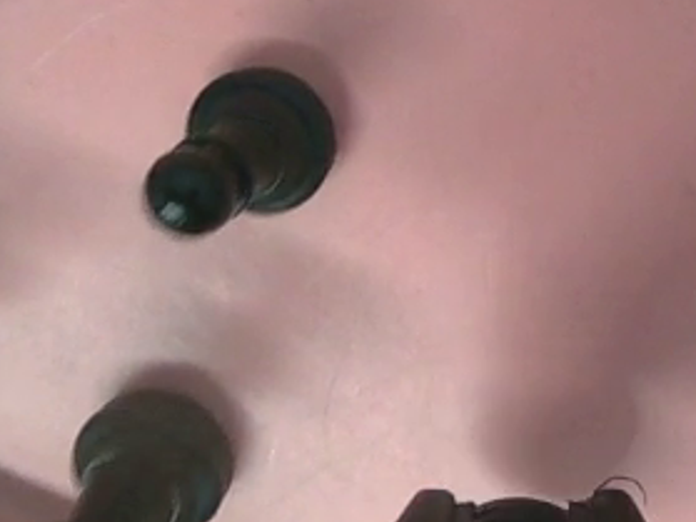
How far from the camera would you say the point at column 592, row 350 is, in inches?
4.3in.
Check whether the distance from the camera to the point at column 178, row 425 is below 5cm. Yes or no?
No.
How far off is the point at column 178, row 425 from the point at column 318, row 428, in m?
0.016m.
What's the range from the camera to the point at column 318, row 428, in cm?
12.2cm.
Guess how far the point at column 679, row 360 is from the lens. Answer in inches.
4.2in.
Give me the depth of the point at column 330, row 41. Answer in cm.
10.3cm.
